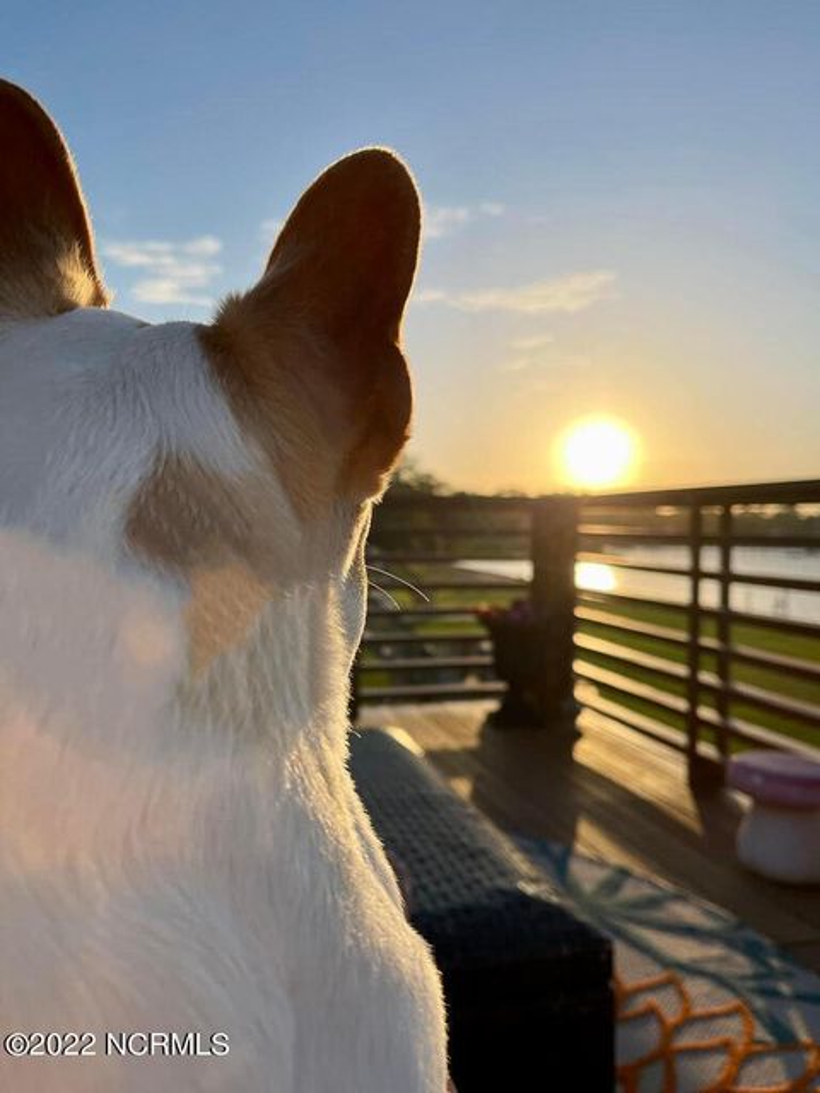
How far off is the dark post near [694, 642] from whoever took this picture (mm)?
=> Approximately 4666 mm.
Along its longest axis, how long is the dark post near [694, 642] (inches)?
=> Approximately 39.5 in.
